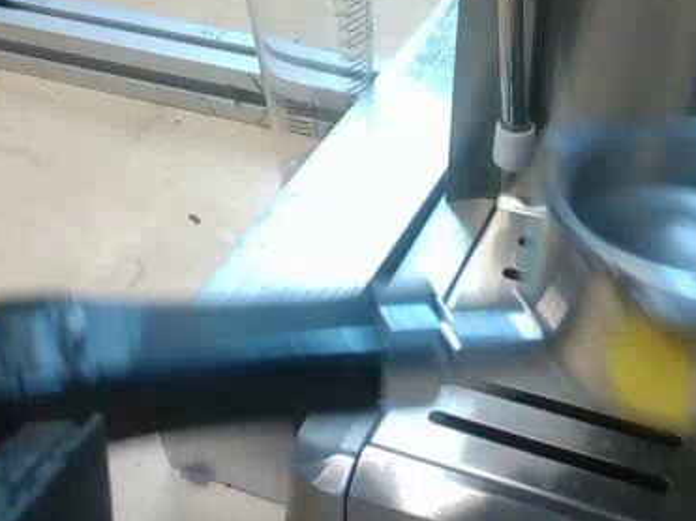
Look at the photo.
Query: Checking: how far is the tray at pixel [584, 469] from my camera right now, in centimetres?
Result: about 30.2 centimetres
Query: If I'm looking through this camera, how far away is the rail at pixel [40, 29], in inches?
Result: about 22.0 inches
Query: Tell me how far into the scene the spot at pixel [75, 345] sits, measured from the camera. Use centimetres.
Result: about 20.4 centimetres
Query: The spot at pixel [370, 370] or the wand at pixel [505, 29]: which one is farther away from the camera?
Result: the wand at pixel [505, 29]
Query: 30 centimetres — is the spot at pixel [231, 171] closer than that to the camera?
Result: nope
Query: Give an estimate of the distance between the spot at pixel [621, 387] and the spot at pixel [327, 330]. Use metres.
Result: about 0.053 metres
